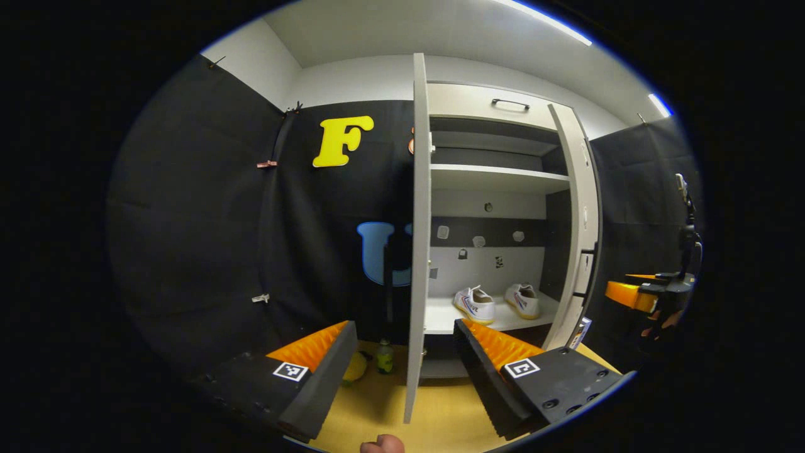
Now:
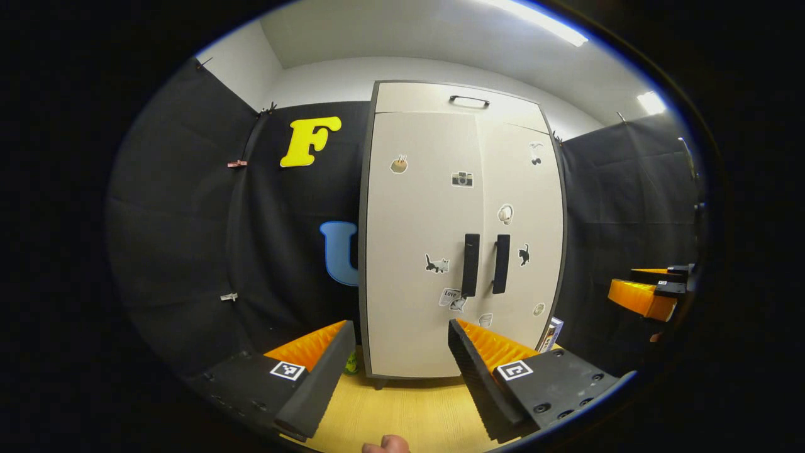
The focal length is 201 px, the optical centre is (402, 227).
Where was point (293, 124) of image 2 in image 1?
[323, 124]
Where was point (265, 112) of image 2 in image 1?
[291, 111]
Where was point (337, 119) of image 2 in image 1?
[369, 119]
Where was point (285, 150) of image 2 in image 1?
[317, 150]
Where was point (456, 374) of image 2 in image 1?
hidden
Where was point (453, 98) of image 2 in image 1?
[494, 101]
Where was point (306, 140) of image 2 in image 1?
[339, 140]
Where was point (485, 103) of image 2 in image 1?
[526, 107]
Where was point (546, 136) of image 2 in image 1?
[581, 138]
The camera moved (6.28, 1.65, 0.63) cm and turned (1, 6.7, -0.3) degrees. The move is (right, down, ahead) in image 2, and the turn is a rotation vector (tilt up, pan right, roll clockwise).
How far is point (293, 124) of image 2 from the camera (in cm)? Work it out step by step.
Same point in image 1: (323, 124)
Lens distortion: too large to triangulate
Depth ~ 85.2 cm
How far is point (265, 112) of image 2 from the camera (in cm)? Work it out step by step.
Same point in image 1: (291, 111)
Lens distortion: too large to triangulate
Depth ~ 82.4 cm
